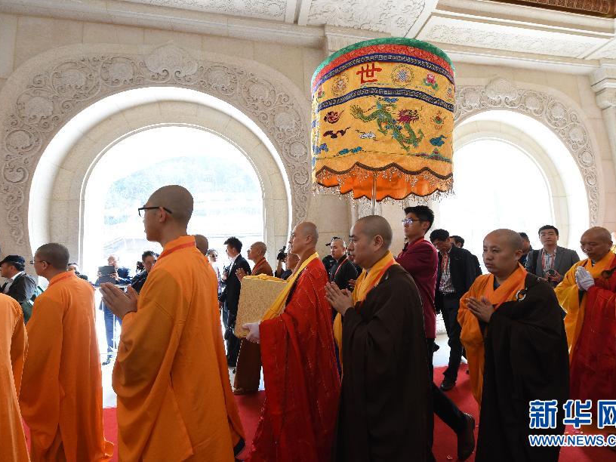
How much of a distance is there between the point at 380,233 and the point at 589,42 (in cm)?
717

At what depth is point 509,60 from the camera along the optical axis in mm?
6469

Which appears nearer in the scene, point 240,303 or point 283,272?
point 240,303

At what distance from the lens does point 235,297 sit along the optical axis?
415 cm

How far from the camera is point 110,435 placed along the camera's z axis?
284 centimetres

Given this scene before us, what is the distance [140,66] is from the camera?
5.02m

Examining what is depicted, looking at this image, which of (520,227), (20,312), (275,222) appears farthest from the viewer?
(520,227)

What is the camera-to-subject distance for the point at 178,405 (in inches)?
58.6

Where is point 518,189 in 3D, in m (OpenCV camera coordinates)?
(5.61, -1.12, 9.28)

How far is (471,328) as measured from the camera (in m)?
2.16

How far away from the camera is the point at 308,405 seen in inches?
80.7

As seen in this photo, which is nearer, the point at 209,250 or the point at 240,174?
the point at 209,250

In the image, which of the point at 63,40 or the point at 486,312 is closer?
the point at 486,312

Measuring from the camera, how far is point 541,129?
266 inches

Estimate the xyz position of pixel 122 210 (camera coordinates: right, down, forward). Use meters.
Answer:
(-4.89, -0.55, 9.17)

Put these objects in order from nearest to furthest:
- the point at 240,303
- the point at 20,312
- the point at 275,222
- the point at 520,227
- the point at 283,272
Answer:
the point at 20,312 → the point at 240,303 → the point at 283,272 → the point at 275,222 → the point at 520,227

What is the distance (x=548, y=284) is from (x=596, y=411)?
1.56 metres

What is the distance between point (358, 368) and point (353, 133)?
1.53m

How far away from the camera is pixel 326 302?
222 centimetres

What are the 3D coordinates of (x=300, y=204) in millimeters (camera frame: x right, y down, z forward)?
(-123, -414, 5355)

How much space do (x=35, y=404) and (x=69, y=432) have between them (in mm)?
267

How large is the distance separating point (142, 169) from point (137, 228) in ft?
5.31

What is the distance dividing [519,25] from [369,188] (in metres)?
4.63
